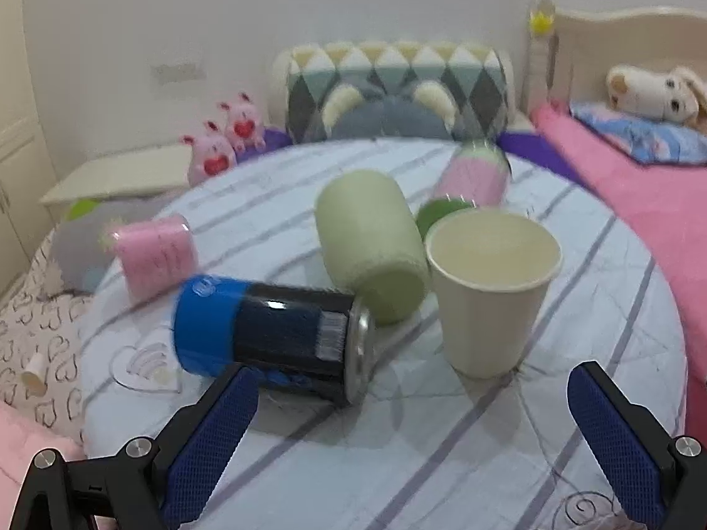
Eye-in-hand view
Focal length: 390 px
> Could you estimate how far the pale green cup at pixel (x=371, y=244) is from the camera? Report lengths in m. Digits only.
0.243
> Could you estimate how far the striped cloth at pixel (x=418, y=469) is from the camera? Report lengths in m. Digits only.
0.179
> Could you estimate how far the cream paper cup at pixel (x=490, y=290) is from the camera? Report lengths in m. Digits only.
0.172
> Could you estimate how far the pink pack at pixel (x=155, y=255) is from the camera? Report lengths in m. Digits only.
0.253
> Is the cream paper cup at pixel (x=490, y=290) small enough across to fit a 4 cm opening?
No.
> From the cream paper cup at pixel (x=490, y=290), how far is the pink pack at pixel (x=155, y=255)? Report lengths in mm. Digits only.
247
